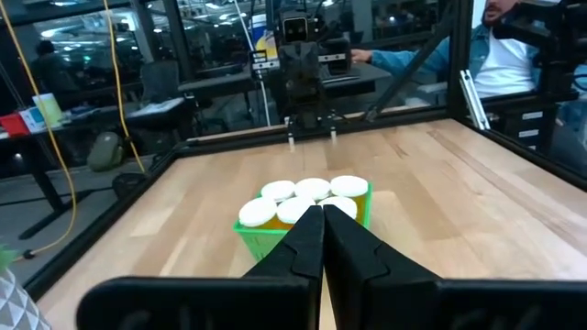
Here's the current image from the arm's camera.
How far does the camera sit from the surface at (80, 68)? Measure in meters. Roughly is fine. The depth is 2.75 meters.
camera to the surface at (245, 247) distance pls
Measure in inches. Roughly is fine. About 16 inches.
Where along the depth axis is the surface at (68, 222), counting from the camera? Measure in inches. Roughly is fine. Maybe 91 inches.
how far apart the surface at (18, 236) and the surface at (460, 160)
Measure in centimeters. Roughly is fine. Close to 298 centimeters.
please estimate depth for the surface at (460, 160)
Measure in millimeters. 523 millimeters.
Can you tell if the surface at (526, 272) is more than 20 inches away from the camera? no
